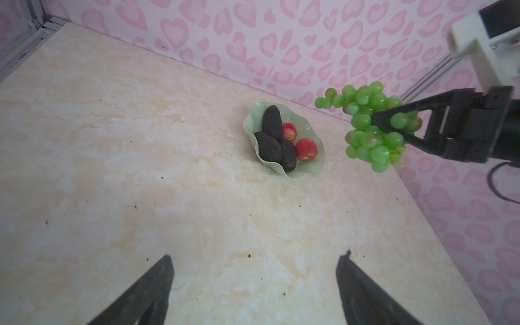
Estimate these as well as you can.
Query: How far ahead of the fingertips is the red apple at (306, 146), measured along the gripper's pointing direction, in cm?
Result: 35.2cm
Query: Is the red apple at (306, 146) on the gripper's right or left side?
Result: right
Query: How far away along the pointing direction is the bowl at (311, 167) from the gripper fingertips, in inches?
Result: 13.0in
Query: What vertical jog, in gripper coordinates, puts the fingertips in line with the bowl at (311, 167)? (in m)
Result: down: 0.123m
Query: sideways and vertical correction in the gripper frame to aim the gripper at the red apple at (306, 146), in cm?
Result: right: 13.3cm, down: 7.9cm
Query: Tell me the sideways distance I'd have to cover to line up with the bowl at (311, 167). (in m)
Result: right: 0.147m
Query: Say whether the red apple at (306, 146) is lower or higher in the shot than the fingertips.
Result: higher
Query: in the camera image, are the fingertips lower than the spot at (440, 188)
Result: yes
